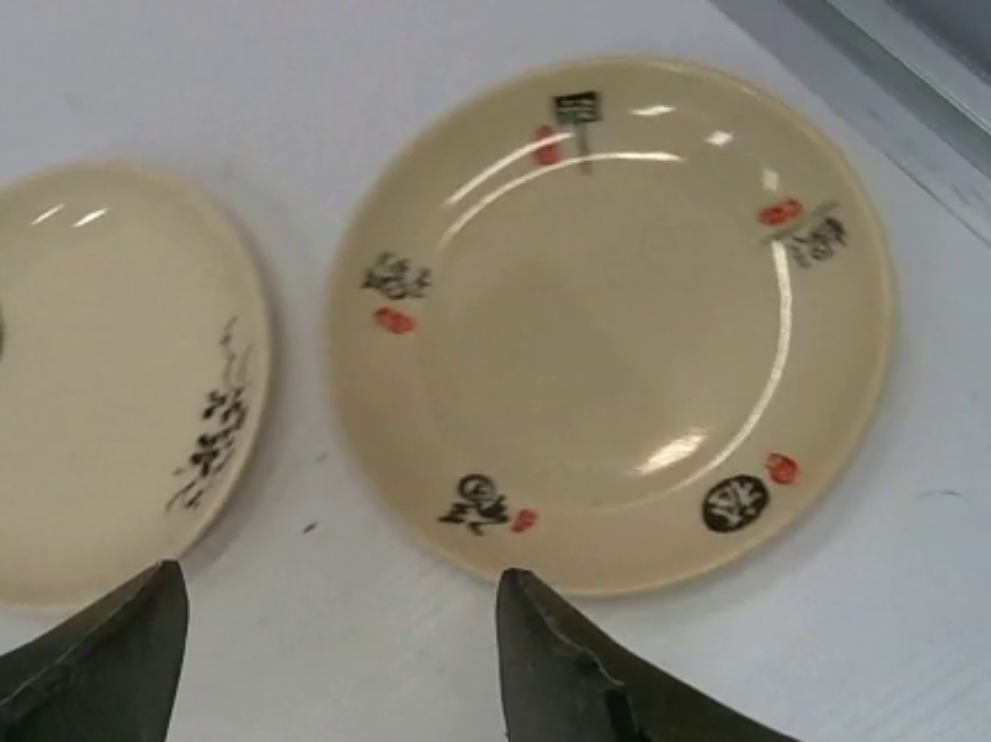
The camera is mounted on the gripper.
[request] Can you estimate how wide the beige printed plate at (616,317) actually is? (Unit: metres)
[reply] about 0.153 metres
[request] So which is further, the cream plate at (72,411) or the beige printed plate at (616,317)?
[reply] the cream plate
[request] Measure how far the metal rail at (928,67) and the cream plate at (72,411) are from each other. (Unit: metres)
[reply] about 0.282 metres
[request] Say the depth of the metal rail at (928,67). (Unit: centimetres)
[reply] about 25.4 centimetres
